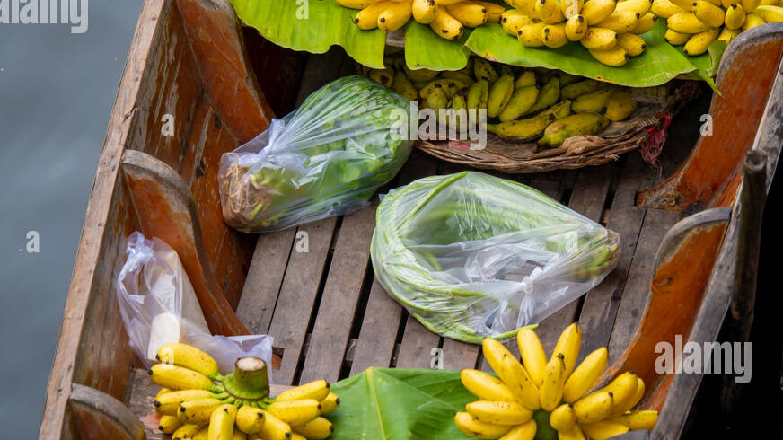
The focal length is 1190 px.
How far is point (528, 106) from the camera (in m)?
4.14
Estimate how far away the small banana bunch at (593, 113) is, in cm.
412.5
